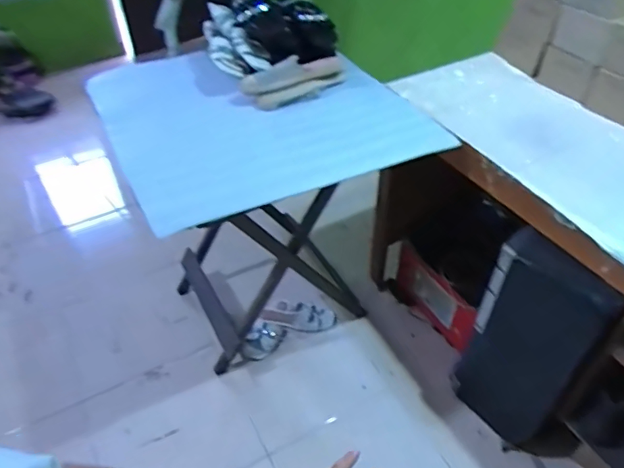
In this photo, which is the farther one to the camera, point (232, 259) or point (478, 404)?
point (232, 259)

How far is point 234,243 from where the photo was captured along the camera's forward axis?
5.936 ft

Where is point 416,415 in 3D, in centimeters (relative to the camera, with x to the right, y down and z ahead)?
(31.3, 54.0, 150.4)

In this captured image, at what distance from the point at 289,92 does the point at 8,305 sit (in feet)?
4.54

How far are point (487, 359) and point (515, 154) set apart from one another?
52.6 cm

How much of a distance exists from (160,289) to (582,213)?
4.612ft

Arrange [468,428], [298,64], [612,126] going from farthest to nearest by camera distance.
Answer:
[468,428] > [298,64] > [612,126]

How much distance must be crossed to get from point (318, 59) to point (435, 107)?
0.33m

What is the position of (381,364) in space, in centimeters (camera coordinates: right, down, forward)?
(22.4, 42.1, 162.7)

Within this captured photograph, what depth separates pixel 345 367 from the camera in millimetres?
1597

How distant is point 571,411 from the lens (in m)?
1.18

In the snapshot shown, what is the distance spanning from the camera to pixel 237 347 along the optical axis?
60.65 inches

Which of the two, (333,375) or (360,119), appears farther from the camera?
(333,375)

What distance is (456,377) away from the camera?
56.46 inches

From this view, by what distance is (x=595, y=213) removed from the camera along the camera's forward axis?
37.36 inches

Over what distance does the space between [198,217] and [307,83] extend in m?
0.53

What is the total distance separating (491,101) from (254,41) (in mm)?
597

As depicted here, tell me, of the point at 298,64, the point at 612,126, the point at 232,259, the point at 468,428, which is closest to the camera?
the point at 612,126

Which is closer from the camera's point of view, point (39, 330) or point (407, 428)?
point (407, 428)

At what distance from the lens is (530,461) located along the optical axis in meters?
1.36

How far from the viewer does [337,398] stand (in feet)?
5.01

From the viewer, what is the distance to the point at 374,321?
1.75 m

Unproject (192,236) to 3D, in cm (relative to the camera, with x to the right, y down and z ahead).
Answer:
(-40.8, 0.8, 172.7)
